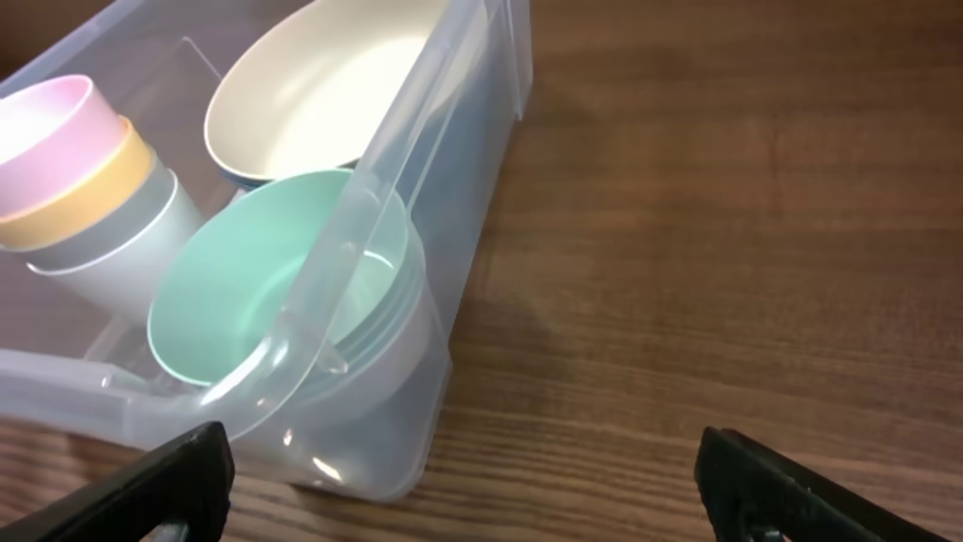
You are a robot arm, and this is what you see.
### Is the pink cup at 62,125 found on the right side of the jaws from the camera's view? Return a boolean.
False

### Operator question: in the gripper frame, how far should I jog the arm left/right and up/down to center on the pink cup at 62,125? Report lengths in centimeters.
Go 16.4cm to the left and 4.4cm up.

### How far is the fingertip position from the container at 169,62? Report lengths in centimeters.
It measures 39.1cm.

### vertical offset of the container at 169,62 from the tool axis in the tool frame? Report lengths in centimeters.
It's 6.2cm up.

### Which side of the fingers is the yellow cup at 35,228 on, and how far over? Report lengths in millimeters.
180mm to the left.

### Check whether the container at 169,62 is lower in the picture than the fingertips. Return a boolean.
False.

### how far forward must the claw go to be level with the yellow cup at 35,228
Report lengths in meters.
I'd say 0.112m.

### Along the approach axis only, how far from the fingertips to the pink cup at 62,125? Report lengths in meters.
0.123m more.

